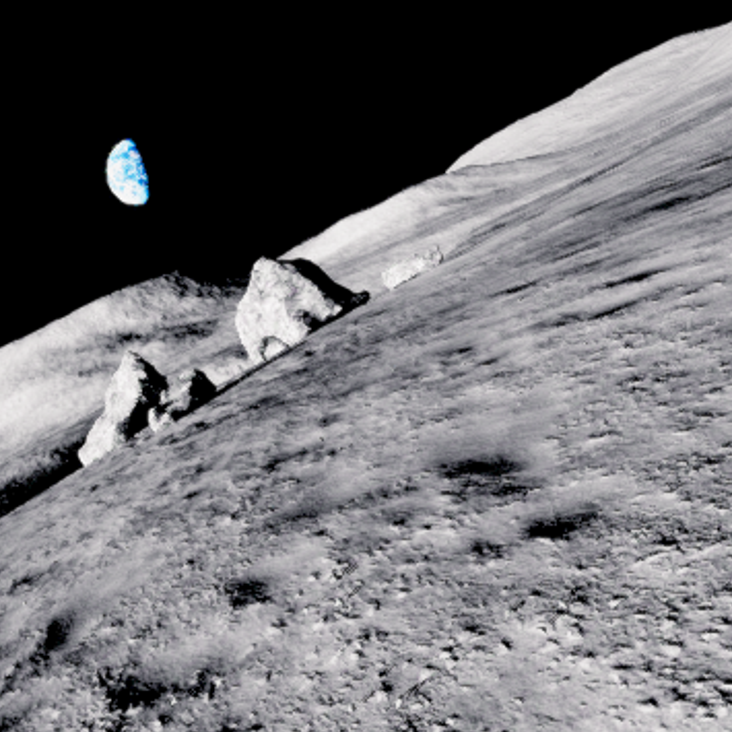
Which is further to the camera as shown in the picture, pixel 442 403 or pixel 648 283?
pixel 648 283

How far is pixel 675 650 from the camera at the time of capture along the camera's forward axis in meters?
2.46

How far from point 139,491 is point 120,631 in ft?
19.6

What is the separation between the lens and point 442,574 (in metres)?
3.70

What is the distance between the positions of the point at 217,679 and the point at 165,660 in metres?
0.71

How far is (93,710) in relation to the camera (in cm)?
398

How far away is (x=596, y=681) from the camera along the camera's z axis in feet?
8.12

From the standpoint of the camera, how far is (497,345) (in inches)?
320

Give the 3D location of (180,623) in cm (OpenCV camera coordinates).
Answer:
(-139, 193, 467)

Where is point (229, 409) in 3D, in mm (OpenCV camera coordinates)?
(-3390, 1156, 16178)

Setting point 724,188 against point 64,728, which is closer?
point 64,728

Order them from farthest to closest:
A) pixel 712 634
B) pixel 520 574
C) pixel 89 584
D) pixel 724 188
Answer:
pixel 724 188, pixel 89 584, pixel 520 574, pixel 712 634

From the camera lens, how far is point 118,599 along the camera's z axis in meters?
5.81

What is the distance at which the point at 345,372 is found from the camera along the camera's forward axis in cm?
1192

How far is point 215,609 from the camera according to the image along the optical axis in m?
4.63

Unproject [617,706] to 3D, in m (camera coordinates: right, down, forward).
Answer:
(0.92, 1.26, 2.33)

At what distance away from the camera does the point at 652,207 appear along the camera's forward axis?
1258 centimetres

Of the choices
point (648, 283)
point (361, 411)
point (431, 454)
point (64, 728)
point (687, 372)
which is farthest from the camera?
point (361, 411)

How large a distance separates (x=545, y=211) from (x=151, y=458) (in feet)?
57.7

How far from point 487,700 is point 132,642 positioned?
3.18 m

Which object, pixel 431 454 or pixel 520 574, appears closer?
pixel 520 574

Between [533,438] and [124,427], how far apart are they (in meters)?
37.7

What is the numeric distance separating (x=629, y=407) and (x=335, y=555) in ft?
7.70
